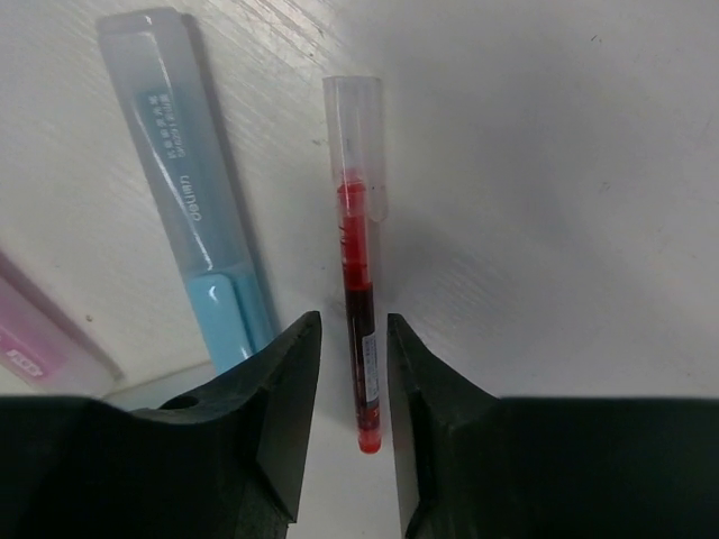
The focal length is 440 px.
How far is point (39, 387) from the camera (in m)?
0.161
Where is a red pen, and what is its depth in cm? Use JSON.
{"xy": [353, 98], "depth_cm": 12.5}
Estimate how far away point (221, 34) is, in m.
0.120
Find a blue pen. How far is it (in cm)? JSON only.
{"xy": [146, 47], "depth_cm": 11.6}
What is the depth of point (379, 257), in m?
0.149
